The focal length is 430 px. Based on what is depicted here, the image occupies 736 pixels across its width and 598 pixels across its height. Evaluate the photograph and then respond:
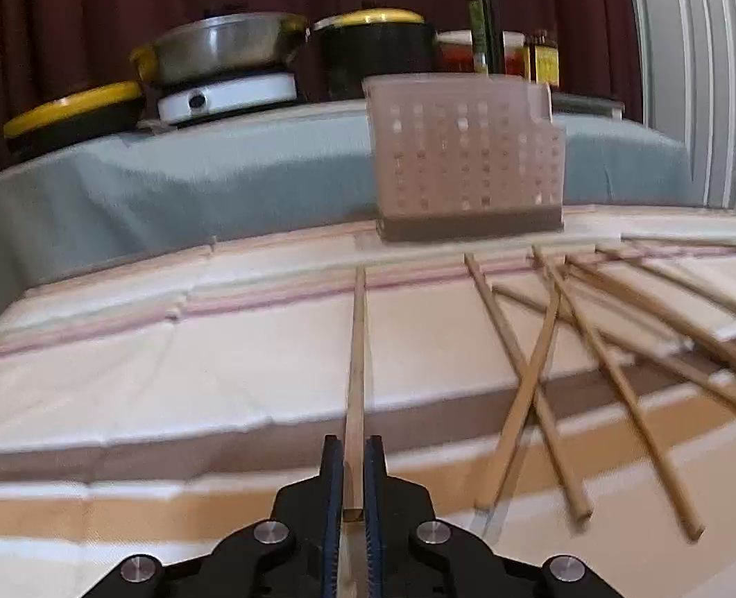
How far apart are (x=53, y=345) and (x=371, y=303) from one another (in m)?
0.255

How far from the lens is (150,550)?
118 millimetres

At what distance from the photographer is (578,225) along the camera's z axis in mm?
409

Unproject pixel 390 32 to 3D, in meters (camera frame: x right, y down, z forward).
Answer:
(0.042, -0.453, 0.624)

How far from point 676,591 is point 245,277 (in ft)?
1.135

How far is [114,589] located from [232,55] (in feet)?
2.303

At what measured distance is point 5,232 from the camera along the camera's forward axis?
1.653 ft

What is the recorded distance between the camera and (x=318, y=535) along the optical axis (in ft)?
0.231

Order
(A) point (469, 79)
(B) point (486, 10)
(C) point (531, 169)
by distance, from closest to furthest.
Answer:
(A) point (469, 79) < (C) point (531, 169) < (B) point (486, 10)

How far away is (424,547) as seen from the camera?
0.065 meters

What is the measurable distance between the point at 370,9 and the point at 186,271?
611 millimetres

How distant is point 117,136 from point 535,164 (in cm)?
66.5

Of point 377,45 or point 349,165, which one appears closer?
point 349,165

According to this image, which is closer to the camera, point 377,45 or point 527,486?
point 527,486

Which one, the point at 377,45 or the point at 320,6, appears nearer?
the point at 377,45

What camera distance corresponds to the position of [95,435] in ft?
0.576

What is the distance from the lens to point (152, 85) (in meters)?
0.611

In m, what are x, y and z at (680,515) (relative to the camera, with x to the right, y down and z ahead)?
(0.116, 0.075, 0.110)

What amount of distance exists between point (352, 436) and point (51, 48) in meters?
1.261

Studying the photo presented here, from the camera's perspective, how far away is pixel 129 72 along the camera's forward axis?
2.816 feet

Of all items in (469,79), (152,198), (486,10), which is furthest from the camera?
(486,10)

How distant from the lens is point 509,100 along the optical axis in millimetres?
331

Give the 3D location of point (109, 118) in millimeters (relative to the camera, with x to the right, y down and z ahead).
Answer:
(-440, -327, 595)
